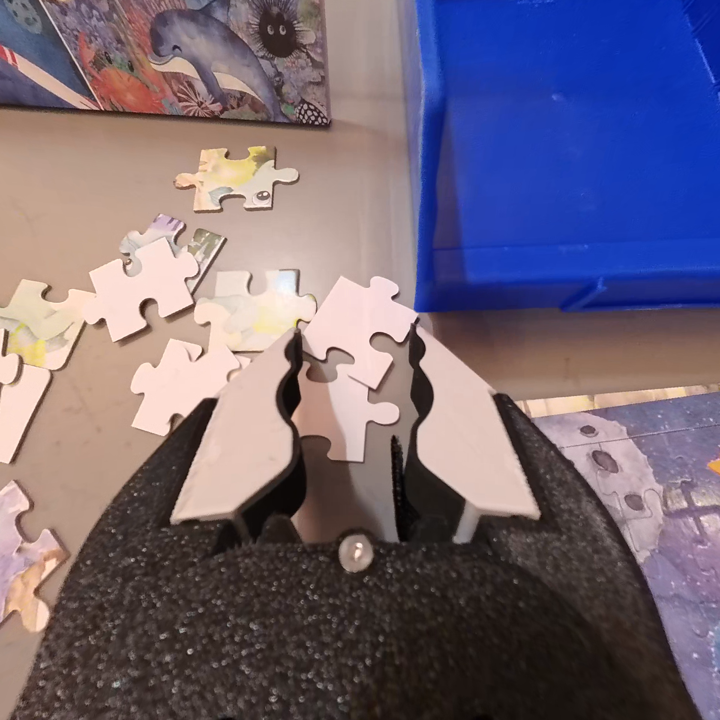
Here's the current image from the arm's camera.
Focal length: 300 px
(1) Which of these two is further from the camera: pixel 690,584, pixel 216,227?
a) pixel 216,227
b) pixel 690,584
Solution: a)
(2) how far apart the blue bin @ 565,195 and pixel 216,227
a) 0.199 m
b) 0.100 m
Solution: a)
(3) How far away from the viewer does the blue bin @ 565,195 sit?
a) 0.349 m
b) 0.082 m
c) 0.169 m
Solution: c)
